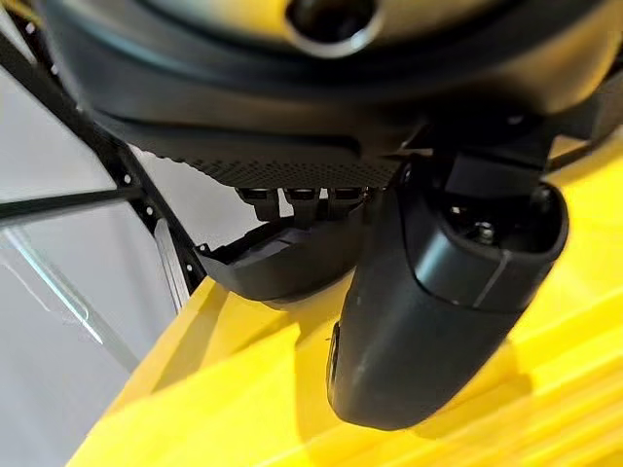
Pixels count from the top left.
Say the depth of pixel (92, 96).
5.0 cm
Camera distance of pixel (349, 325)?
7.5 cm
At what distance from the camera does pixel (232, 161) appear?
7.2 cm
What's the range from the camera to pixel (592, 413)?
8.9 cm
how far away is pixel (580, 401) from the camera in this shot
8.6 cm
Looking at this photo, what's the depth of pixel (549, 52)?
4.1 cm
